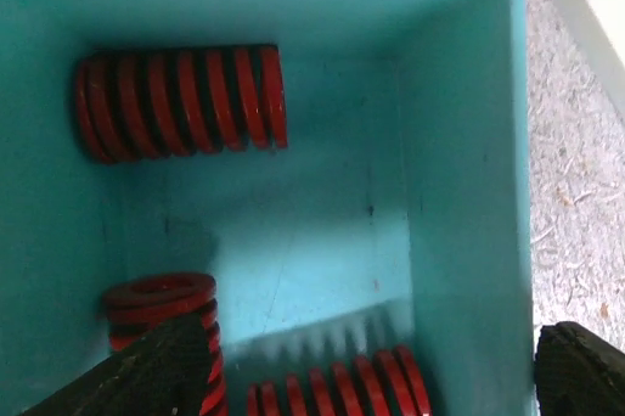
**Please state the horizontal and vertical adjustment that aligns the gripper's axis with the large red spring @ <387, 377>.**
right 0.3 centimeters, then down 4.1 centimeters

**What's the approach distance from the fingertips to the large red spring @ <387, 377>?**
approximately 3.0 centimeters

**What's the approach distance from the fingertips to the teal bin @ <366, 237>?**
approximately 6.4 centimeters

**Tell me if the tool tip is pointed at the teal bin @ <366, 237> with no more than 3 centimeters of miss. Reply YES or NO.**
YES

